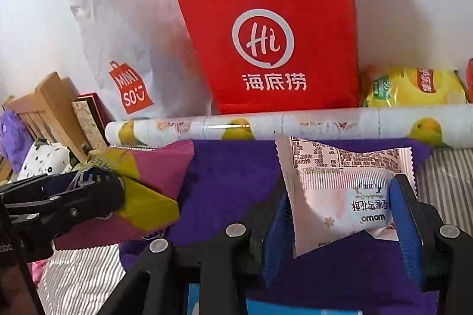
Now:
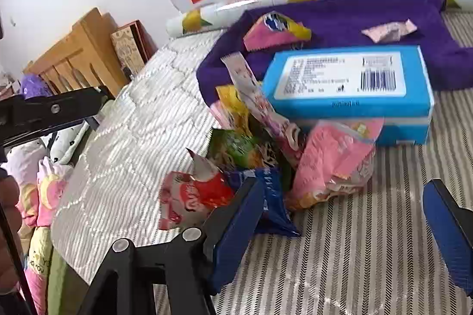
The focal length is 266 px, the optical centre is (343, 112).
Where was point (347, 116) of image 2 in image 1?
out of view
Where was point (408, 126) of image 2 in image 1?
out of view
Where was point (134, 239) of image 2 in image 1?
out of view
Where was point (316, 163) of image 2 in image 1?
out of view
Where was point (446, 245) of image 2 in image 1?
on the gripper
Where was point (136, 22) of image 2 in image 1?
[93, 95]
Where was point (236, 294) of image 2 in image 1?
out of view
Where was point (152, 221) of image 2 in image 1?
out of view
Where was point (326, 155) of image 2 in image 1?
out of view
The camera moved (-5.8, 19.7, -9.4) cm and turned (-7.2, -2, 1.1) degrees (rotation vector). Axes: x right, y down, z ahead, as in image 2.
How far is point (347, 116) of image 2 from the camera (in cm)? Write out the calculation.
In image 1: out of view, so can't triangulate
Depth by eye ~ 22.5 cm
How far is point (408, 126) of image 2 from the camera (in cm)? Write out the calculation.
In image 1: out of view, so can't triangulate
Depth by eye ~ 22.7 cm
